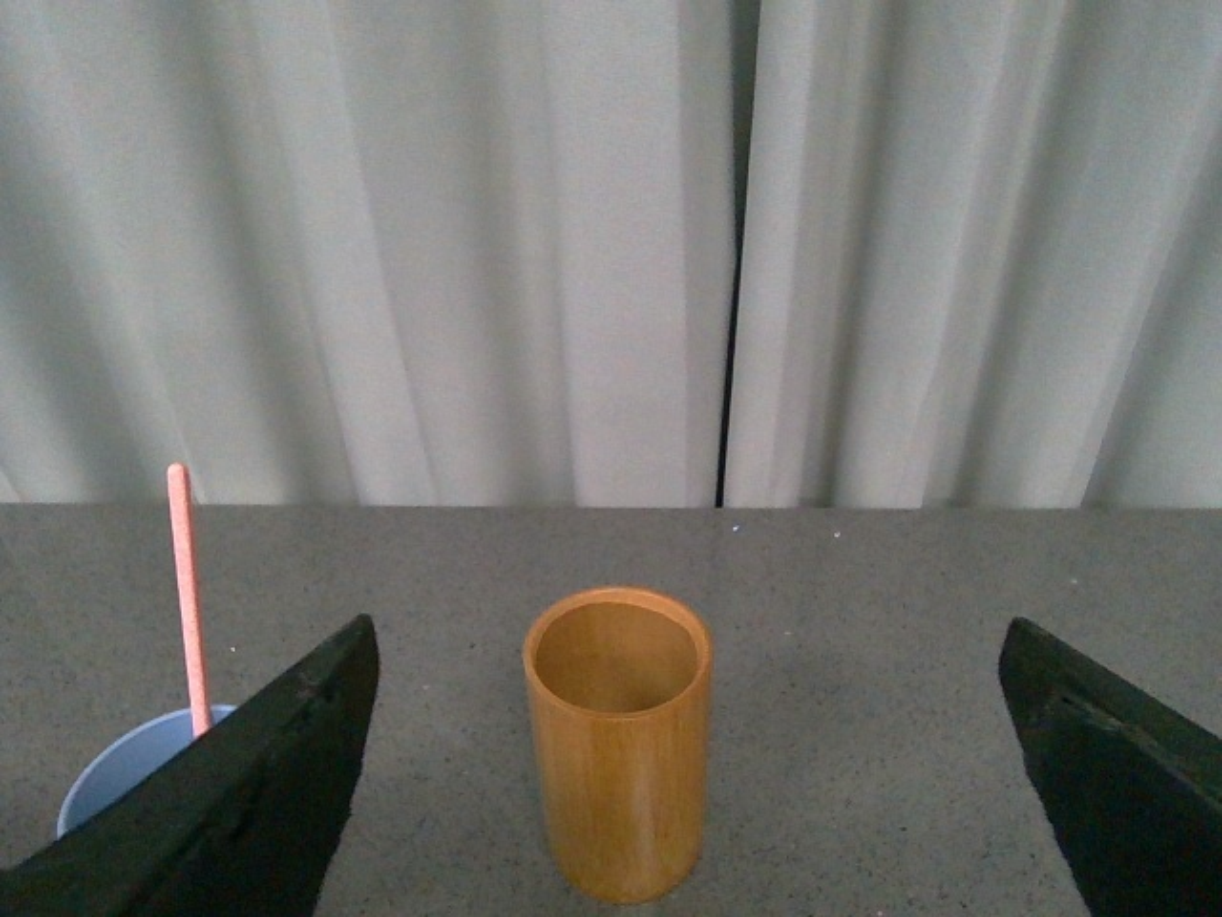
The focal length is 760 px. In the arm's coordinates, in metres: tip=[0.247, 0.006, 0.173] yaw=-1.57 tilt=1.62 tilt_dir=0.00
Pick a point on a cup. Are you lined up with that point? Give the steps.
Cup: pixel (617, 658)
Where the gripper would land if lowered straight down: below the picture
Gap right in the picture ≈ -0.011 m
Gap up in the picture ≈ 0.207 m
Picture right, in the arm's axes = (cos(yaw), sin(yaw)) = (cos(-1.57), sin(-1.57)) = (0.001, -1.000)
Picture up, in the arm's axes = (-sin(yaw), cos(yaw)) = (1.000, 0.001)
Move = gap right × picture right + gap up × picture up = -0.011 × (0.001, -1.000) + 0.207 × (1.000, 0.001) = (0.207, 0.011) m
Goal = tip + move = (0.247, 0.006) + (0.207, 0.011) = (0.454, 0.017) m
Length of the move = √(0.207² + 0.011²) = 0.207 m
Lined up (within 0.02 m)? 0.207 ≥ 0.02, so no
